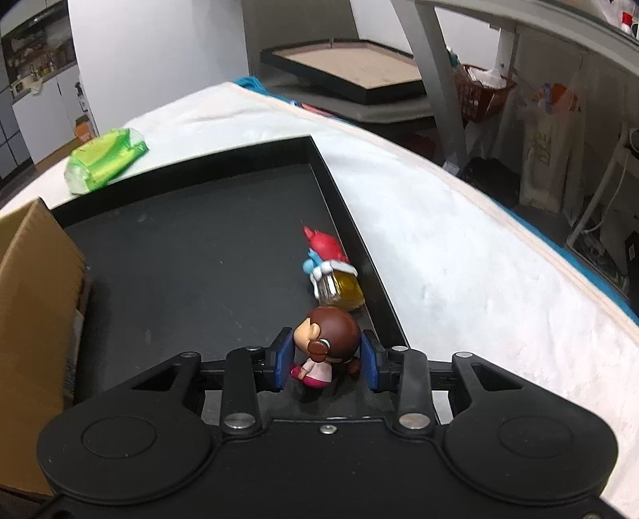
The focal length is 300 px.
Of the point at [240, 387] and the point at [208, 66], the shallower in depth is the point at [240, 387].
The point at [248, 445] is at a depth of 0.049 meters.
The range from the camera to the point at [481, 368] is 0.079 meters.
The picture puts the point at [288, 166] at a depth of 0.288 meters.
Comparing the point at [335, 161] with the point at [304, 377], the object at greater depth is the point at [335, 161].
